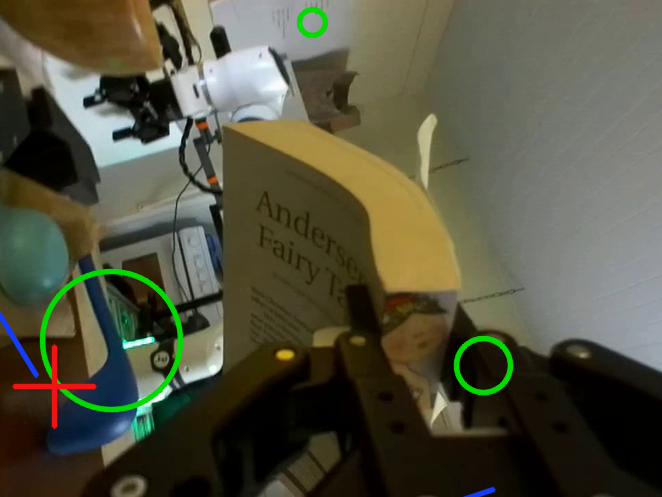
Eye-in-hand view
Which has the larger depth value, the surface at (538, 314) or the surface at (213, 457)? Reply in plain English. The more distant is the surface at (538, 314).
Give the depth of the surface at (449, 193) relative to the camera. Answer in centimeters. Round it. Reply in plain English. Estimated at 320 cm.
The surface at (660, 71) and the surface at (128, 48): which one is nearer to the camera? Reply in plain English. The nearer one is the surface at (128, 48).
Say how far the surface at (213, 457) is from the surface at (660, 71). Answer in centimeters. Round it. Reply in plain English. 221 cm or so.
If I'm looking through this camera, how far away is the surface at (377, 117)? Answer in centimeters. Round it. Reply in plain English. About 331 cm from the camera.
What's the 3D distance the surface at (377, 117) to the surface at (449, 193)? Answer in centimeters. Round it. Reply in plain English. The distance is about 68 cm.
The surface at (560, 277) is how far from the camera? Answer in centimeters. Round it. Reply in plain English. I'd estimate 261 cm.
